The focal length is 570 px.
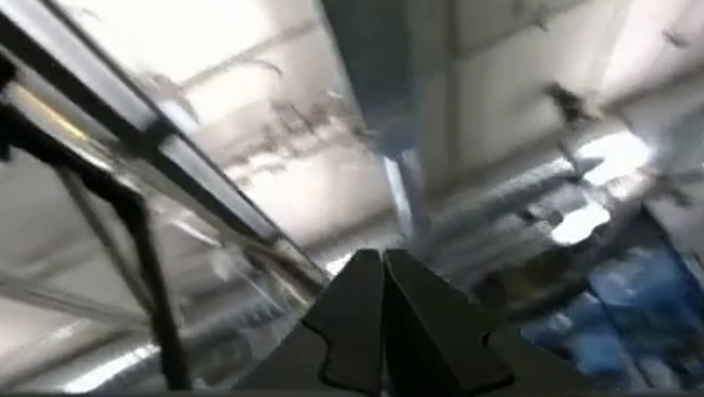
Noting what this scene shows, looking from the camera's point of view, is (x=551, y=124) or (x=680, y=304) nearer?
(x=551, y=124)

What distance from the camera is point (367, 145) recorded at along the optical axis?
10.824 feet

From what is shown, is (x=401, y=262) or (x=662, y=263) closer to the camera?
(x=401, y=262)

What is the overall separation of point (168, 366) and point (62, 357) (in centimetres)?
486.5

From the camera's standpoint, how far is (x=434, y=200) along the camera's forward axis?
509.5 centimetres

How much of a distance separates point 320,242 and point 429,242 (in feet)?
3.774

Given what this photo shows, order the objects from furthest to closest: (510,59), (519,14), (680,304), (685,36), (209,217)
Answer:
(680,304), (685,36), (510,59), (519,14), (209,217)

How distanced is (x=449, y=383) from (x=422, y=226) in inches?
199.50

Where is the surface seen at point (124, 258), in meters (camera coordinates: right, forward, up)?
(-0.400, 0.995, -0.105)

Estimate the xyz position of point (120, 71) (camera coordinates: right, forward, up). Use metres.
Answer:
(-0.641, 1.547, 0.352)

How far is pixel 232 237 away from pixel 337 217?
212.1cm

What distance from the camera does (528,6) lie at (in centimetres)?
319.5

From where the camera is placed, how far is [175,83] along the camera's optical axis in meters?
2.756

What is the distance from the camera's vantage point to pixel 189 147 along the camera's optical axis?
1.913 m

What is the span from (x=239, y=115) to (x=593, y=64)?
8.376 feet

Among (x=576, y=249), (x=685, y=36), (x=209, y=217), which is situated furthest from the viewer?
(x=576, y=249)

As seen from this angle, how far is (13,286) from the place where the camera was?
139.61 inches

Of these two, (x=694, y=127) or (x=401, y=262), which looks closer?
(x=401, y=262)

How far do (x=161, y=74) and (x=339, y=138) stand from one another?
3.737 ft

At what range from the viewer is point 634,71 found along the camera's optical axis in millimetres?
4316

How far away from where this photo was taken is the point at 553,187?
529.4 cm

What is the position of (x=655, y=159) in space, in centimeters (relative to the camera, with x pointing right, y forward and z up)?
(266.6, 508.3, 34.5)

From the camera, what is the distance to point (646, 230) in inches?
242.02
